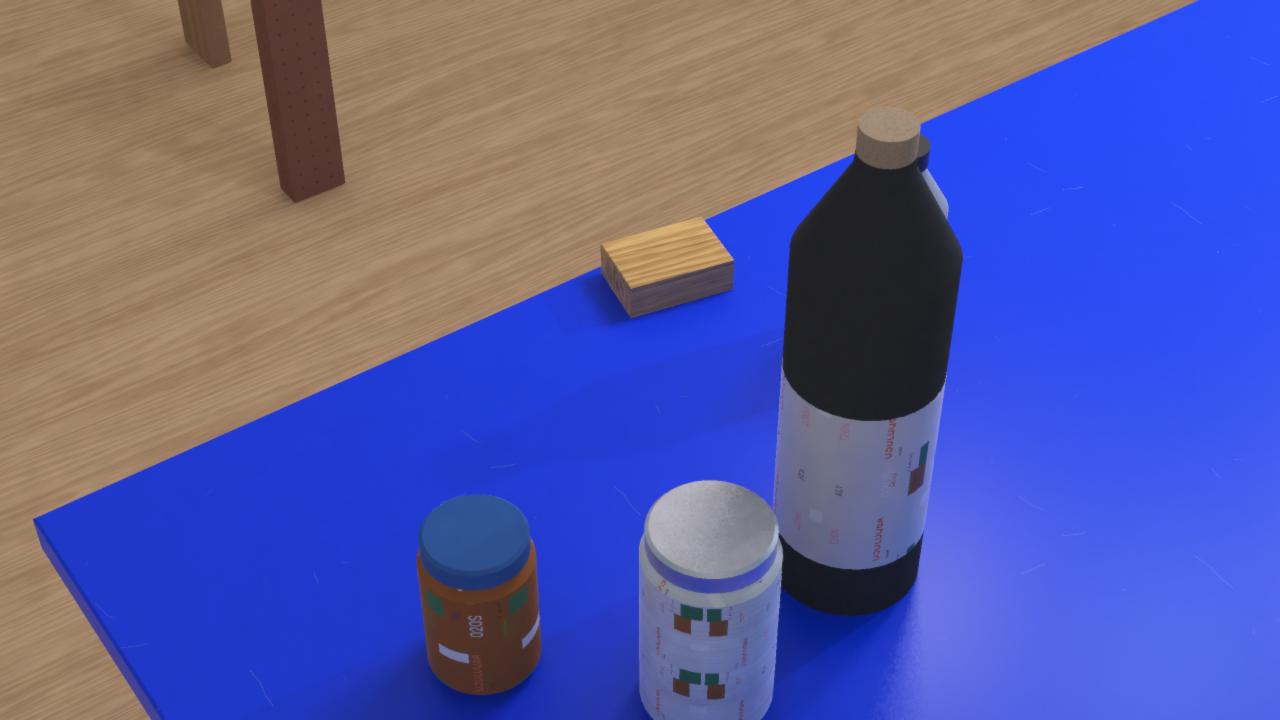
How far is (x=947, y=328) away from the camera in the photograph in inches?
37.83

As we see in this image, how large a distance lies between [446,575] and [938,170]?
1.943 feet

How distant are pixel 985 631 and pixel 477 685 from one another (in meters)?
0.29

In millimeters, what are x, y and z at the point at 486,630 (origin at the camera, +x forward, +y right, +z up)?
(995, -81, -143)

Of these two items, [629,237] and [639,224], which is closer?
[629,237]

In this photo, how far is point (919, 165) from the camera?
1157 millimetres

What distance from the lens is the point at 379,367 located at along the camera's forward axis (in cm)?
124.0

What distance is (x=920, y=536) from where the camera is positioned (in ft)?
3.51

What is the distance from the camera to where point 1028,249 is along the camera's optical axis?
1331mm

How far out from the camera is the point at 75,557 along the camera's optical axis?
1.11m

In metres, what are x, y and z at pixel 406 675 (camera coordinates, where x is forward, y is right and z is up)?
(1.049, -0.130, -0.176)

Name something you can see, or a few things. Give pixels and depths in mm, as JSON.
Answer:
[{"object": "jar", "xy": [479, 594], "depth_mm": 980}, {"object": "block", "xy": [667, 267], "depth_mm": 1274}]

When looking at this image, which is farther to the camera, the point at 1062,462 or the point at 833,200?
the point at 1062,462

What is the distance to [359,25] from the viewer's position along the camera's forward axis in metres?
2.79

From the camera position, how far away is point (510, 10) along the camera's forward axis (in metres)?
2.82

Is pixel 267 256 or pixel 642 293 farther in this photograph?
pixel 267 256

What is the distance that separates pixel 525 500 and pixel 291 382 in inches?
43.71

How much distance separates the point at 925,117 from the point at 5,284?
1239 mm
